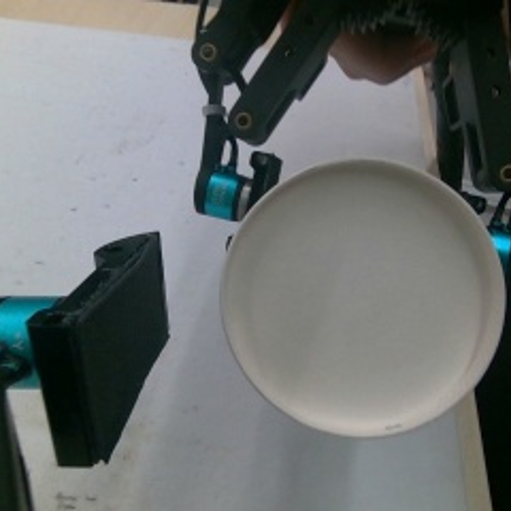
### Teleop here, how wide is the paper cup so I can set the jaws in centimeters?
4.8 centimeters

